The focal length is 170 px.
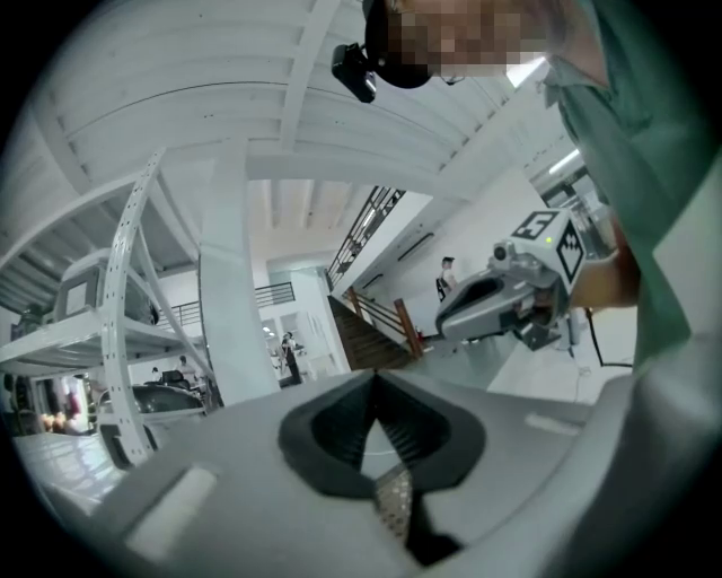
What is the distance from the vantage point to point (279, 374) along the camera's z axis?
4.353 metres

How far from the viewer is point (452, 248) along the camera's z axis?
132.79 inches

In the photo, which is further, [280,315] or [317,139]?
[280,315]

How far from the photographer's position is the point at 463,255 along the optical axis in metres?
3.207

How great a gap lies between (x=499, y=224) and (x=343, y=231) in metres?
6.056

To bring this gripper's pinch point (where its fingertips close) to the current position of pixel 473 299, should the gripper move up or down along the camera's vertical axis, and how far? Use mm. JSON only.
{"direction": "up", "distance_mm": 38}

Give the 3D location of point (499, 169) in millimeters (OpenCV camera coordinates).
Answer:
(2254, -2030, 2133)

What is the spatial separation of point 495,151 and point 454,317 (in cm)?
313.2

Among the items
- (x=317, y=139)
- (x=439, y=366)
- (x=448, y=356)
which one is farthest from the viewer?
(x=448, y=356)

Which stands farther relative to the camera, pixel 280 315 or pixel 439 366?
pixel 280 315

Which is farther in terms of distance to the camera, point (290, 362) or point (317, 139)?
point (290, 362)

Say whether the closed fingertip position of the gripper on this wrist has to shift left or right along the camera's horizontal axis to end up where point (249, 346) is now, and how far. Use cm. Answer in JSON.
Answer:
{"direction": "left", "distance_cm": 50.1}

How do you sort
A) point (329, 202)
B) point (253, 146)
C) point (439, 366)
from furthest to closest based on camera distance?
point (329, 202) > point (439, 366) > point (253, 146)

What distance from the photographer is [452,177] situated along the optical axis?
6.974 ft

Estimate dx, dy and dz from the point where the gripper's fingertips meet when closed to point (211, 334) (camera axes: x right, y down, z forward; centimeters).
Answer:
(-66.1, 14.2, 44.3)

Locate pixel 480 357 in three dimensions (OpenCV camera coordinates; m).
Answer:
(1.639, 1.013, 2.127)

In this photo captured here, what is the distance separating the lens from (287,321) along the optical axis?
5250mm

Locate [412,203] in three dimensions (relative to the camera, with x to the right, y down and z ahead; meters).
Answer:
(0.761, -1.439, 2.683)

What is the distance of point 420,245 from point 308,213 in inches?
173.14

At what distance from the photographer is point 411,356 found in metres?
3.318

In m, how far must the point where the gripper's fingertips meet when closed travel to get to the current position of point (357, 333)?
4.107

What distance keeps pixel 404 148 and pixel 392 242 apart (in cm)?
194.4

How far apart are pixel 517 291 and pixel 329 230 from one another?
24.787 feet

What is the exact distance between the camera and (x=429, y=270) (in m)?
3.995

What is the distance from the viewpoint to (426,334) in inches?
177.00

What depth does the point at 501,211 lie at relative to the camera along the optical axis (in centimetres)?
236.9

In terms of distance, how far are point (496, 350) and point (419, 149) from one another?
2851mm
